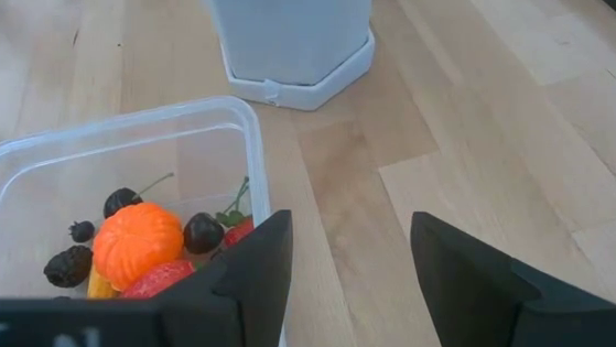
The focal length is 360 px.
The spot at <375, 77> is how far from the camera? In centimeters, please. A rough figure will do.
About 29 centimeters.
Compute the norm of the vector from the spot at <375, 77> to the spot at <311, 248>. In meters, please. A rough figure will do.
About 0.15 meters.
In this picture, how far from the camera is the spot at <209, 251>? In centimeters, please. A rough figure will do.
About 22 centimeters.
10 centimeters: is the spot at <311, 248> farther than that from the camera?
Yes.
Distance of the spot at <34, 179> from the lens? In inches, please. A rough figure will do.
About 8 inches.
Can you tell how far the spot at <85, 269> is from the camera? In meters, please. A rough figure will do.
About 0.22 meters.
